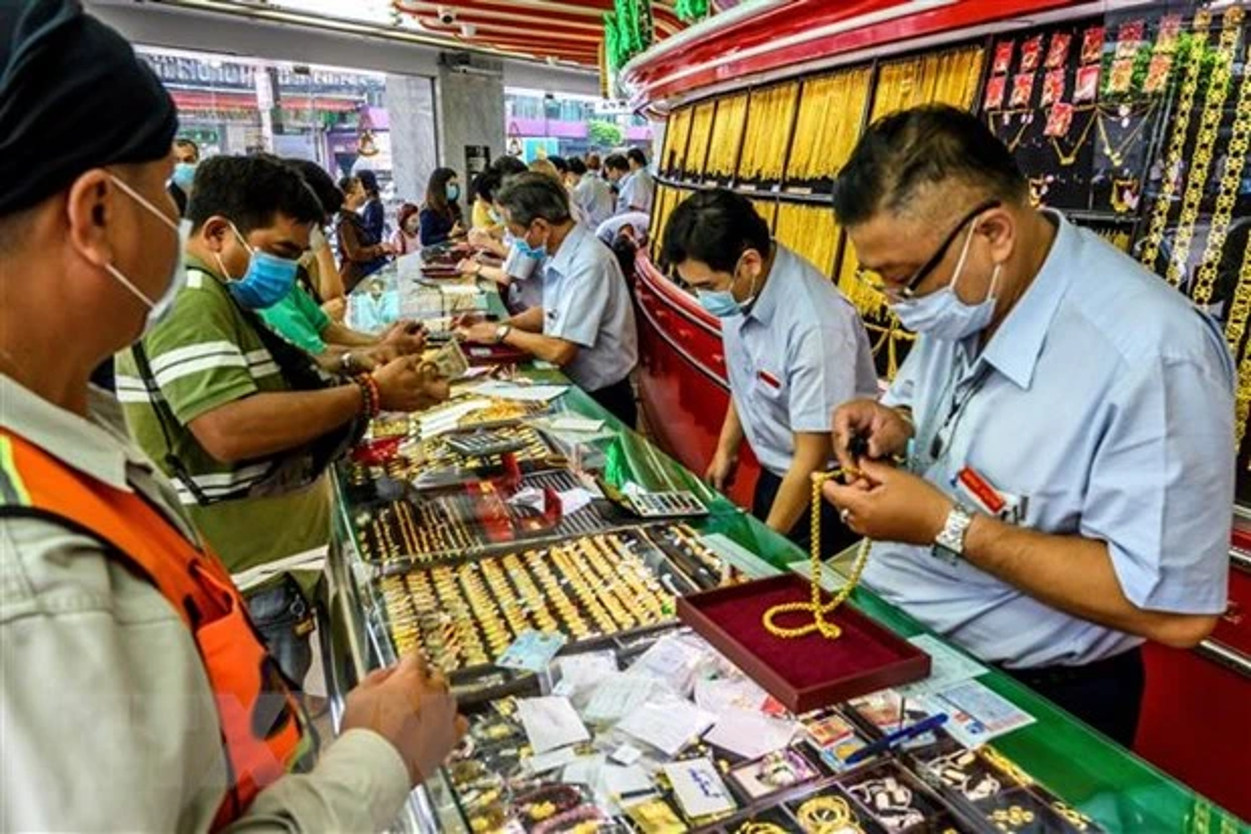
how far away is the gold necklace at (1175, 144) from the camera in this shot
A. 9.67 meters
B. 0.98 meters
C. 2.11 meters
D. 4.51 meters
=> C.
